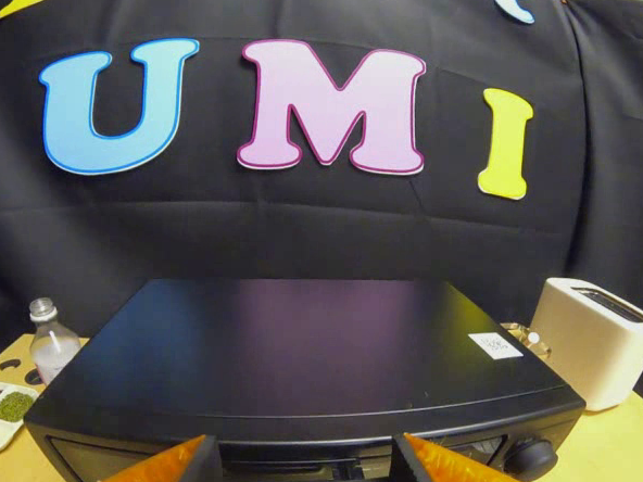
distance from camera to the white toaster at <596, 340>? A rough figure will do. 0.37 m
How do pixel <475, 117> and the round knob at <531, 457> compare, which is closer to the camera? the round knob at <531, 457>
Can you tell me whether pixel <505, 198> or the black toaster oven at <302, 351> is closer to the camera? the black toaster oven at <302, 351>
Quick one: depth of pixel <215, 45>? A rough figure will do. 0.55 m
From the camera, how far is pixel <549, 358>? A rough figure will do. 0.47 m
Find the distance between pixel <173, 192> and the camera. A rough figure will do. 0.59 m
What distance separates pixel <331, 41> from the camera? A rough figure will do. 0.60 m
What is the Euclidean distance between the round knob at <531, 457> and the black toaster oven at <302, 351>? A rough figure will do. 0.17 m
